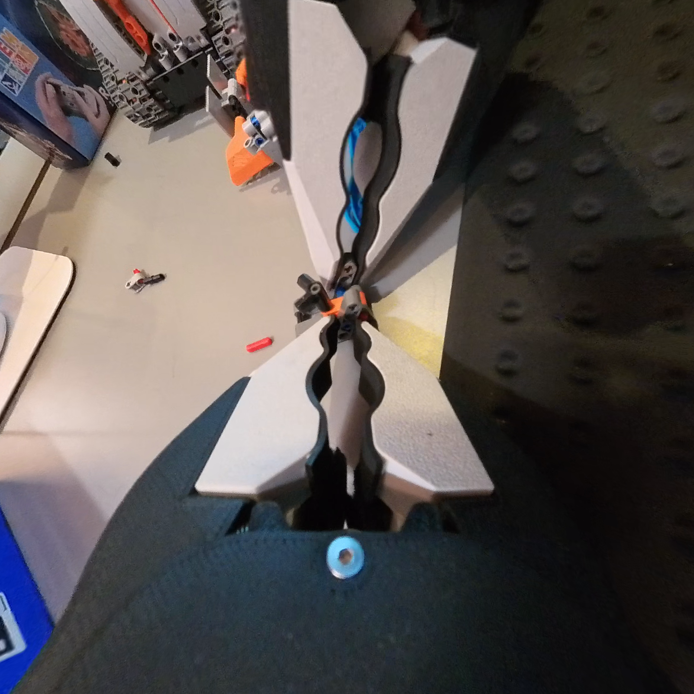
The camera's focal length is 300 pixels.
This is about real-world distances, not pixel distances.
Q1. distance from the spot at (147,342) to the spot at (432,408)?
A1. 21.8 cm

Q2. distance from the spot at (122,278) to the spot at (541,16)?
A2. 32.3 cm

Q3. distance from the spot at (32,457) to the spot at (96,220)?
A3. 22.0 cm

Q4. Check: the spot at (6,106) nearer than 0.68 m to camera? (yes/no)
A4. yes

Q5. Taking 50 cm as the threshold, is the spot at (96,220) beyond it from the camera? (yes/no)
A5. no

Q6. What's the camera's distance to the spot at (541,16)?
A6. 15.2 cm

